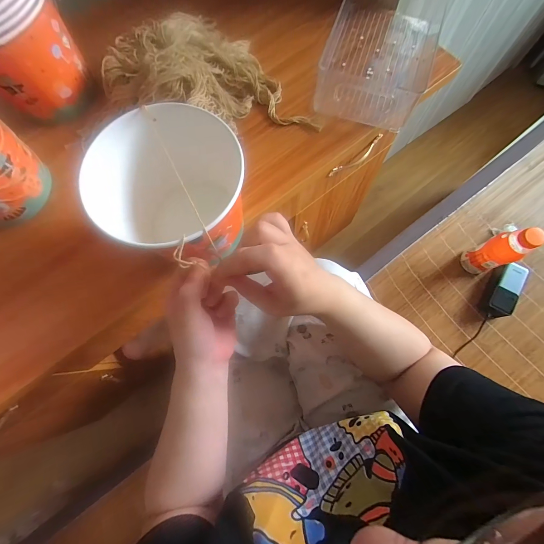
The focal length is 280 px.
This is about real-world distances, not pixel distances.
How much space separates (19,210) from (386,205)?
125.9 cm

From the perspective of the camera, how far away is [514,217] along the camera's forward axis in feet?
2.428

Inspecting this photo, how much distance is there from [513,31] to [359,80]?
935mm

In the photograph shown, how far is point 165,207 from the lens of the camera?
40.8cm

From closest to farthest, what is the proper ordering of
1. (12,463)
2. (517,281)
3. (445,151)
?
(517,281) < (445,151) < (12,463)

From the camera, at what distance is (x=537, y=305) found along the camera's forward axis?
27.12 inches

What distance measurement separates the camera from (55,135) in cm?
47.1

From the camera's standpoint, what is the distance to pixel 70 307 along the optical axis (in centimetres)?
39.2

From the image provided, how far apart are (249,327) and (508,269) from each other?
0.635 m

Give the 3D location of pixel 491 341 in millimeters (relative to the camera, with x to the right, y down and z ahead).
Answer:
(532, 168, 677)

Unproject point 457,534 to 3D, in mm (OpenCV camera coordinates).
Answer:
(134, 189, 202)

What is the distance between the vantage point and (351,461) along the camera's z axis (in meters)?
0.310

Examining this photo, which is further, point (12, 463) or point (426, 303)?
point (12, 463)

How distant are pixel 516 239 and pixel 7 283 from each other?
88.4cm

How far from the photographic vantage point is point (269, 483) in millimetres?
313

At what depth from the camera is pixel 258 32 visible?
0.516 meters

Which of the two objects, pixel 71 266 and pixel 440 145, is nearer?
pixel 71 266

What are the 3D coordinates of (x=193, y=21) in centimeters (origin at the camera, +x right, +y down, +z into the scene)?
(-12.4, -39.7, 44.6)

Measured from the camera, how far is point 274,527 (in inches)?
10.57

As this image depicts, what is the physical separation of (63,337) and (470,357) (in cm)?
82.4

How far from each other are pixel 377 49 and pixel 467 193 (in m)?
0.469

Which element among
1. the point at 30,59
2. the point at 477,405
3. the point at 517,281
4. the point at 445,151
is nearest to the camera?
the point at 477,405
